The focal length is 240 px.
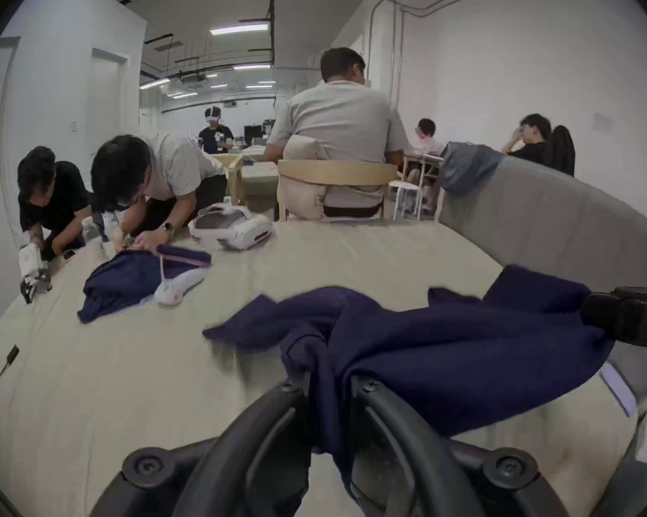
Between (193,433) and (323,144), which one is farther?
(323,144)

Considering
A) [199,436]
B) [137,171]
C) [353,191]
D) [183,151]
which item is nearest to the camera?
[199,436]

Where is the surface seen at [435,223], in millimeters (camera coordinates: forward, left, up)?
(1045, -535, 174)

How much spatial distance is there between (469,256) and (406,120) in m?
3.290

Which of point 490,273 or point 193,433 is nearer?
point 193,433

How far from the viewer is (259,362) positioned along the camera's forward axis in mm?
344

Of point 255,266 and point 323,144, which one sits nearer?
point 255,266

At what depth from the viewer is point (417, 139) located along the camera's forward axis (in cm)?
265.7

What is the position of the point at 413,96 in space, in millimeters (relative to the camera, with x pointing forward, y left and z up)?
(2921, -1337, 2519)

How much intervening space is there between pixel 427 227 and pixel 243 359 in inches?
36.60

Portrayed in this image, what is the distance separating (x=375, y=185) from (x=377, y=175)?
56 mm

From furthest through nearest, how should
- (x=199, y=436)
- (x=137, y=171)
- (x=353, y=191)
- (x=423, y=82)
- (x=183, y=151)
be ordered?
1. (x=423, y=82)
2. (x=353, y=191)
3. (x=183, y=151)
4. (x=137, y=171)
5. (x=199, y=436)

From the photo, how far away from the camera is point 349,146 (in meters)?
0.854

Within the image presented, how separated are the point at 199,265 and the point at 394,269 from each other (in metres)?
0.528

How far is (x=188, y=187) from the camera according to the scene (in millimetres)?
818

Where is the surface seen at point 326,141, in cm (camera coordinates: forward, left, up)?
(84.6, -0.9, 45.3)

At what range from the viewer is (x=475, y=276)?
0.621 metres

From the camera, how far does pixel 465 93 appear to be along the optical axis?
2.041 m

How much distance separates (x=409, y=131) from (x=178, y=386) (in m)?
3.958

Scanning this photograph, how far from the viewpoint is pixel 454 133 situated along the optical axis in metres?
2.413

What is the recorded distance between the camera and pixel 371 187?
95.0cm

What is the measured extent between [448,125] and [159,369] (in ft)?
11.464

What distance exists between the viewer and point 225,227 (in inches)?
27.00
